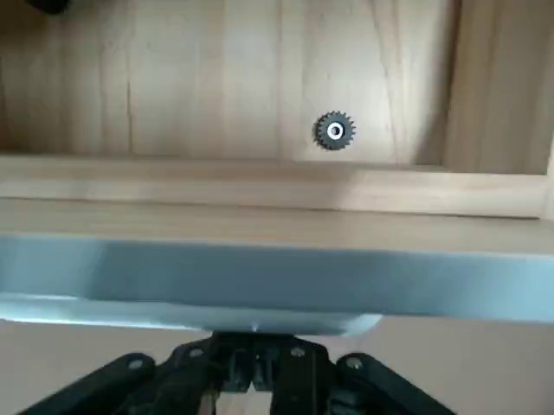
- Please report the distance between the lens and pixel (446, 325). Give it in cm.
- In camera coordinates, pixel (446, 325) has a depth of 39.6 centimetres.
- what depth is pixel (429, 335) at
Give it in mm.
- Along the camera's viewing axis, pixel (429, 335) is 399 millimetres out.
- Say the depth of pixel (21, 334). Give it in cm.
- From the viewpoint of this photo, pixel (21, 334) is 43.1 centimetres away.
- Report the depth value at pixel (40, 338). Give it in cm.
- The camera sees pixel (40, 338) at a depth of 43.1 centimetres.
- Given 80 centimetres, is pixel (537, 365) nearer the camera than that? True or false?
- true
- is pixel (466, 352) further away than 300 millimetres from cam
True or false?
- true
